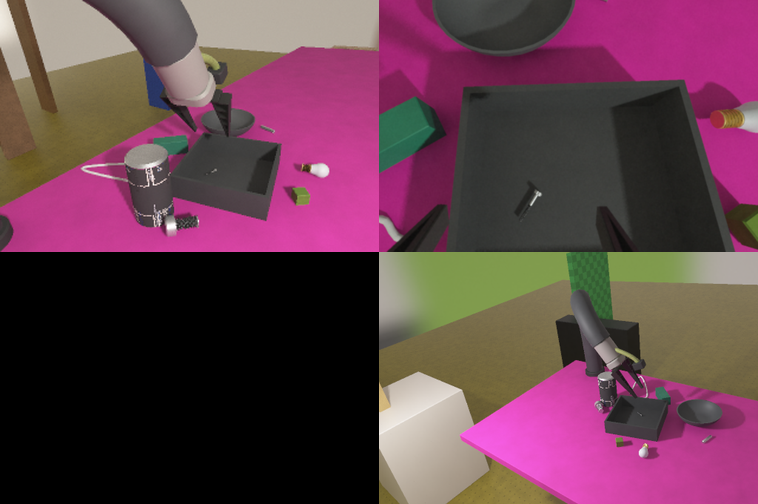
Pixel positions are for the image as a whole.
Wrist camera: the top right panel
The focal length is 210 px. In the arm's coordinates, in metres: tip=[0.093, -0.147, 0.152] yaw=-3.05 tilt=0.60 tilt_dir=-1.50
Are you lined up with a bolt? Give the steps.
Bolt: pixel (531, 204)
Where the gripper would land if it went straight down: (532, 200)
Error right in the picture ≈ -0.002 m
Error up in the picture ≈ -0.003 m
Picture right, in the arm's axes = (cos(yaw), sin(yaw)) = (cos(-3.05), sin(-3.05)) = (-0.996, -0.091)
Picture up, in the arm's axes = (-sin(yaw), cos(yaw)) = (0.091, -0.996)
Move = error right × picture right + error up × picture up = -0.002 × (-0.996, -0.091) + (-0.003) × (0.091, -0.996) = (0.002, 0.003) m
New position = tip + move = (0.093, -0.147) + (0.002, 0.003) = (0.095, -0.144) m
Length of the move = √(0.002² + 0.003²) = 0.004 m
Lined up (within 0.02 m)? 0.004 < 0.02, so yes
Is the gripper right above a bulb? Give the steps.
Bulb: pixel (746, 117)
Where the gripper would land if it went straight down: (532, 200)
Error right in the picture ≈ 0.181 m
Error up in the picture ≈ 0.067 m
Picture right, in the arm's axes = (cos(yaw), sin(yaw)) = (cos(-3.05), sin(-3.05)) = (-0.996, -0.091)
Picture up, in the arm's axes = (-sin(yaw), cos(yaw)) = (0.091, -0.996)
Move = error right × picture right + error up × picture up = 0.181 × (-0.996, -0.091) + 0.067 × (0.091, -0.996) = (-0.174, -0.083) m
New position = tip + move = (0.093, -0.147) + (-0.174, -0.083) = (-0.081, -0.230) m
Length of the move = √((-0.174)² + (-0.083)²) = 0.193 m
Lined up (within 0.02 m)? 0.193 ≥ 0.02, so no
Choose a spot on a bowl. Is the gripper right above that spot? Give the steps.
Bowl: pixel (504, 4)
Where the gripper would land if it went straight down: (532, 200)
Error right in the picture ≈ -0.039 m
Error up in the picture ≈ 0.210 m
Picture right, in the arm's axes = (cos(yaw), sin(yaw)) = (cos(-3.05), sin(-3.05)) = (-0.996, -0.091)
Picture up, in the arm's axes = (-sin(yaw), cos(yaw)) = (0.091, -0.996)
Move = error right × picture right + error up × picture up = -0.039 × (-0.996, -0.091) + 0.210 × (0.091, -0.996) = (0.058, -0.206) m
New position = tip + move = (0.093, -0.147) + (0.058, -0.206) = (0.151, -0.353) m
Length of the move = √(0.058² + (-0.206)²) = 0.214 m
Lined up (within 0.02 m)? 0.214 ≥ 0.02, so no
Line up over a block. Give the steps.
Block: pixel (380, 142)
Where the gripper would land if it went straight down: (532, 200)
Error right in the picture ≈ -0.117 m
Error up in the picture ≈ 0.042 m
Picture right, in the arm's axes = (cos(yaw), sin(yaw)) = (cos(-3.05), sin(-3.05)) = (-0.996, -0.091)
Picture up, in the arm's axes = (-sin(yaw), cos(yaw)) = (0.091, -0.996)
Move = error right × picture right + error up × picture up = -0.117 × (-0.996, -0.091) + 0.042 × (0.091, -0.996) = (0.120, -0.031) m
New position = tip + move = (0.093, -0.147) + (0.120, -0.031) = (0.213, -0.178) m
Length of the move = √(0.120² + (-0.031)²) = 0.124 m
Already lined up (within 0.02 m)? 0.124 ≥ 0.02, so no
